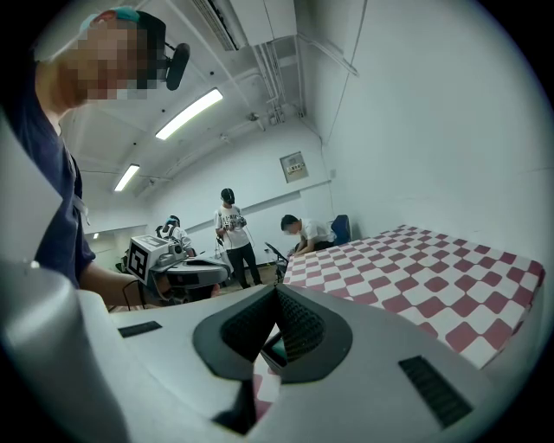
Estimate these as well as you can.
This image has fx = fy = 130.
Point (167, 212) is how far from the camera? 132.5 inches
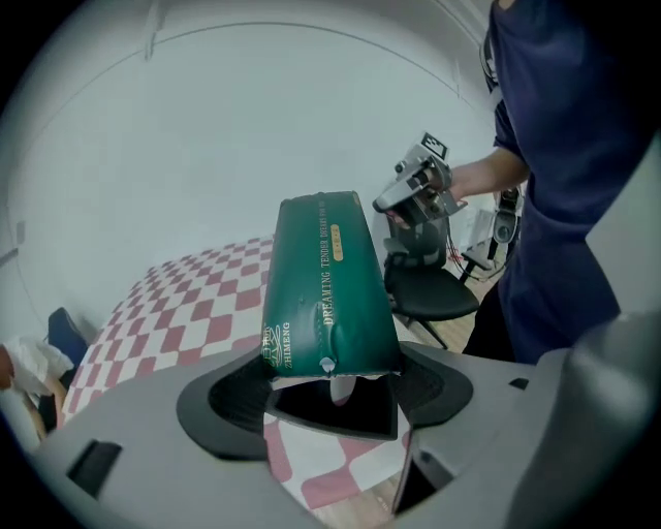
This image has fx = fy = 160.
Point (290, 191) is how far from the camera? 32.1 inches
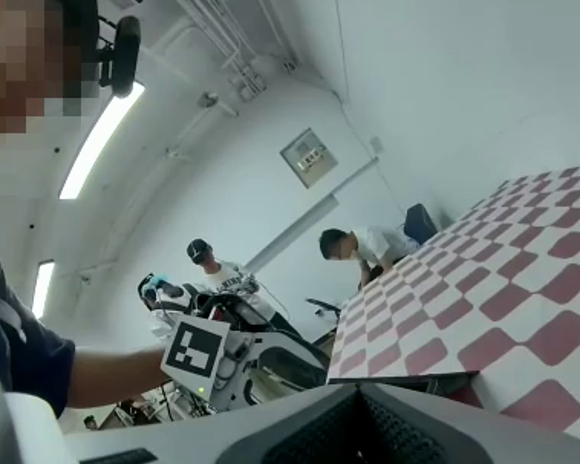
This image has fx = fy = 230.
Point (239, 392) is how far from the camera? 9.9 inches
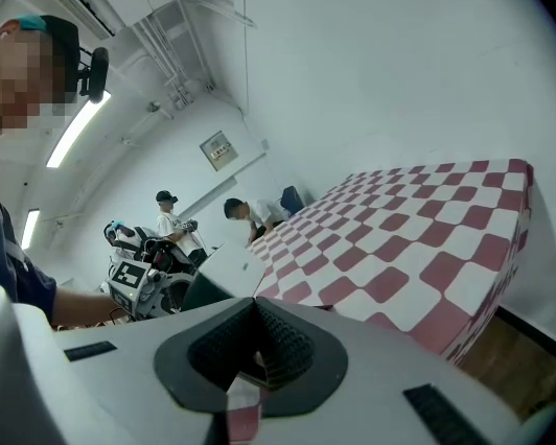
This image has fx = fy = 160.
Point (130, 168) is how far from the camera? 82.9 inches
